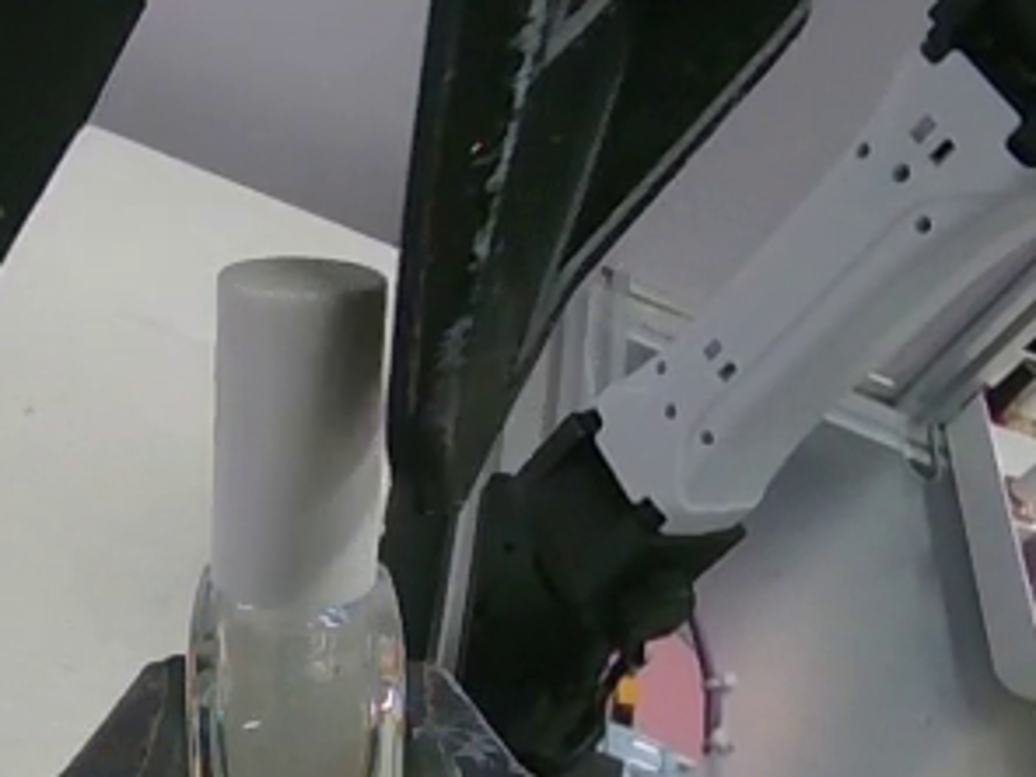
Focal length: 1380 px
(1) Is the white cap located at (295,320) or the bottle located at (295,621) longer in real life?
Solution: the bottle
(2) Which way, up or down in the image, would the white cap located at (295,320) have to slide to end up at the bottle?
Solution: down
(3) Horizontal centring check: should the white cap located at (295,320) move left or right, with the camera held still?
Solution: right
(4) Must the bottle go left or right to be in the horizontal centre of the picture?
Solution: right
